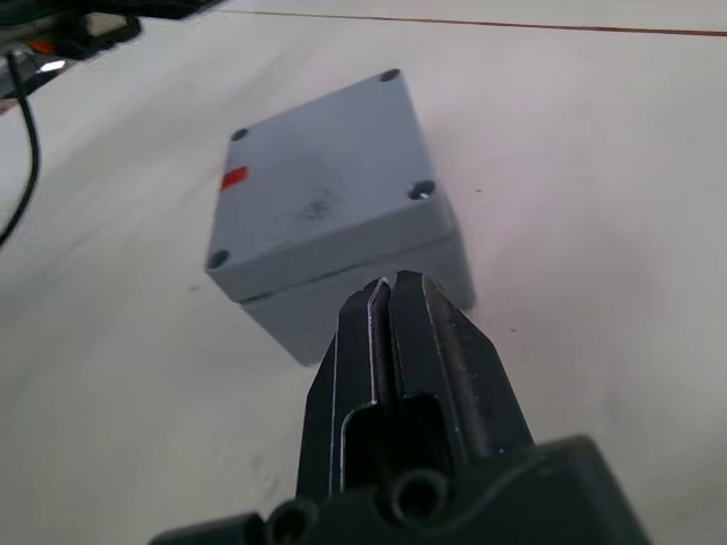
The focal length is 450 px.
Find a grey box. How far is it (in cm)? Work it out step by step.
Location: (332, 203)
Edges: (207, 269), (437, 186)
Apparent size = √((437 - 207)² + (269 - 186)²) = 245 px
Physical size ≈ 6.9 cm
Depth = focal length · physical size / apparent size = 450 · 6.9 / 245 = 12.7 cm
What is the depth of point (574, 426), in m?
0.126
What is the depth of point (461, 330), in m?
0.073
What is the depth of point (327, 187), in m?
0.130
